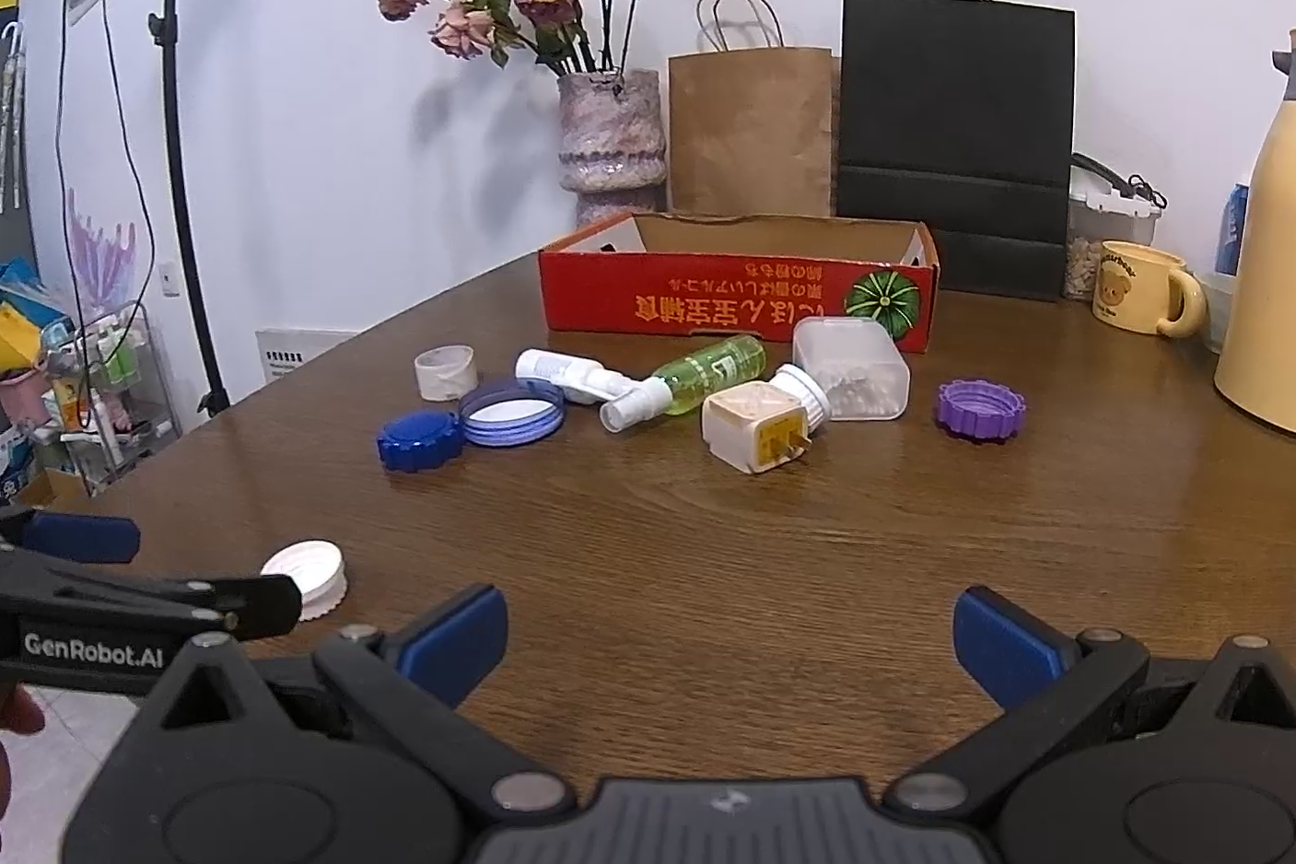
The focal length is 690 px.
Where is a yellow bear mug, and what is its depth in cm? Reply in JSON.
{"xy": [1148, 290], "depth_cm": 57.7}
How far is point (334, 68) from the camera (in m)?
0.91
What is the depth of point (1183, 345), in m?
0.57
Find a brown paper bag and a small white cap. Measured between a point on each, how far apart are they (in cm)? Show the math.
Brown paper bag: at (749, 115), depth ≈ 74.4 cm
Small white cap: at (795, 381), depth ≈ 37.9 cm
Gap in the image plane ≈ 34.2 cm
Depth gap = 74.4 − 37.9 = 36.5 cm
Total distance = √(gap in the image plane² + depth gap²) = √(34.2² + 36.5²) = 50.0 cm
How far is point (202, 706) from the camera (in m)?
0.06
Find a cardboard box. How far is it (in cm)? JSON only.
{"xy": [631, 273], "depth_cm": 54.3}
